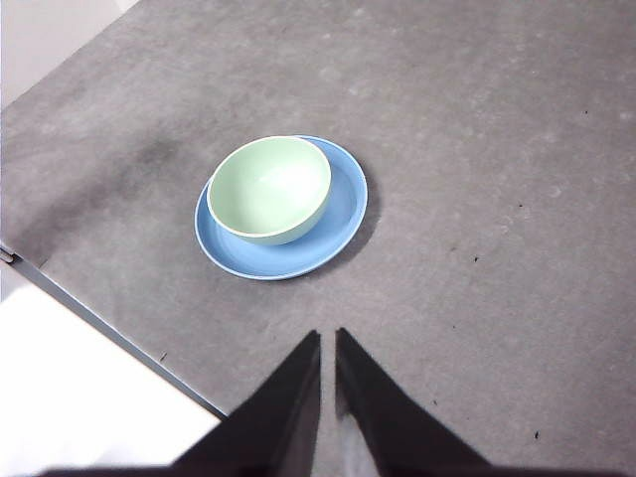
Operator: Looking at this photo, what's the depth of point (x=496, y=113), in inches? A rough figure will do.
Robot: Relative to the camera, point (x=496, y=113) sits at a depth of 22 in.
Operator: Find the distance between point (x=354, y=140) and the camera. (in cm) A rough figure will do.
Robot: The distance from the camera to point (x=354, y=140) is 57 cm.
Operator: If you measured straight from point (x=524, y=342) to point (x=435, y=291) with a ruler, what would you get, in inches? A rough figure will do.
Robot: The real-world distance between point (x=524, y=342) and point (x=435, y=291) is approximately 3 in.
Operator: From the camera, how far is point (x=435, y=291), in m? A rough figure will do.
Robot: Point (x=435, y=291) appears at a camera distance of 0.44 m.
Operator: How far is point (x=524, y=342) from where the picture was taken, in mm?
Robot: The z-distance from the camera to point (x=524, y=342) is 402 mm.
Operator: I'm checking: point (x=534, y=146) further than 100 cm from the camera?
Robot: Nope.
